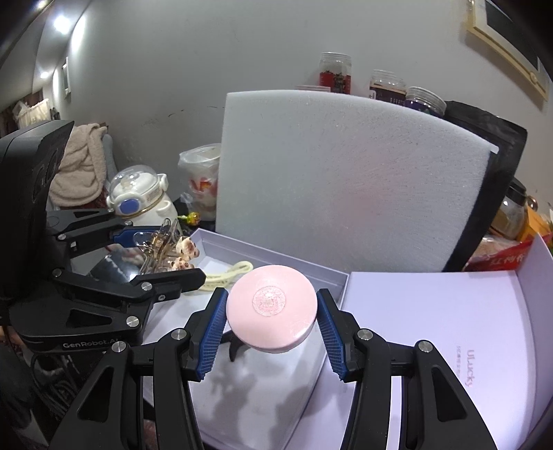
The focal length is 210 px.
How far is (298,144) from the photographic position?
0.230m

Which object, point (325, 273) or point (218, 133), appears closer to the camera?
point (325, 273)

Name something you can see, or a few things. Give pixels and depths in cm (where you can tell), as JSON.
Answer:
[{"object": "round pink compact", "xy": [271, 308], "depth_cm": 10.5}, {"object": "cream cord", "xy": [228, 273]}]

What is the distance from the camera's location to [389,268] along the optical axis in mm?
215

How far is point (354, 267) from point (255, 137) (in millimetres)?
209

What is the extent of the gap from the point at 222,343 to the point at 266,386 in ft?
0.241

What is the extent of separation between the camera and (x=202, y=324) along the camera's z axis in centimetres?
8.1

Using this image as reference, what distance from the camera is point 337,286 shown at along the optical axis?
25.0 centimetres

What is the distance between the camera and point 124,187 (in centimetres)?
21.6

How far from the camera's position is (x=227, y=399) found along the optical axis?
174 mm

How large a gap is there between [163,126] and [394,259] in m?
0.774

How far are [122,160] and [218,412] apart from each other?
118.8cm

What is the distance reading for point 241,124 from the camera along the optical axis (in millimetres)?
269

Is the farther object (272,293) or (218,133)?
(218,133)

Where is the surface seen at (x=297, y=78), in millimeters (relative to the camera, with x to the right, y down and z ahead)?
(52, -326, 349)

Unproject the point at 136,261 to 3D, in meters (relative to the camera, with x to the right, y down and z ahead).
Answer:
(-0.185, 0.033, 0.247)

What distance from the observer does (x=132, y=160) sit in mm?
829
